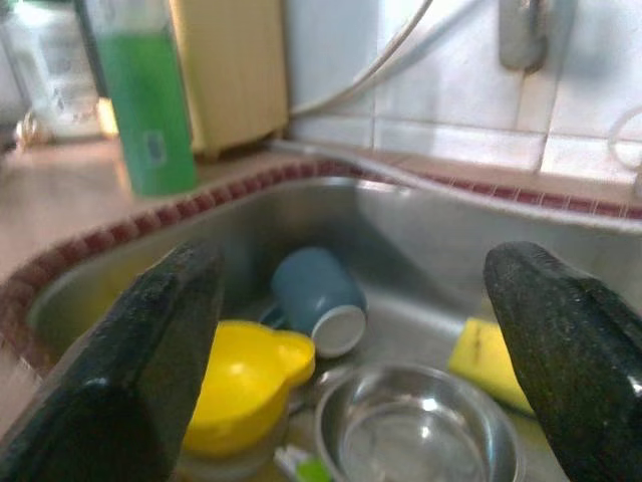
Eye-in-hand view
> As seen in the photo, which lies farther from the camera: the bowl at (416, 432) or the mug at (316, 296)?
The mug
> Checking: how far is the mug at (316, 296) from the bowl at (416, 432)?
6 in
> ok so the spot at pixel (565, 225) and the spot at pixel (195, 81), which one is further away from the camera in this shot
The spot at pixel (195, 81)
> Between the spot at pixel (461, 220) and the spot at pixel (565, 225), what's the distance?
3 in
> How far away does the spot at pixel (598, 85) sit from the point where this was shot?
14 in
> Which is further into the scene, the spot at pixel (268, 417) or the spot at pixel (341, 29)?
The spot at pixel (341, 29)
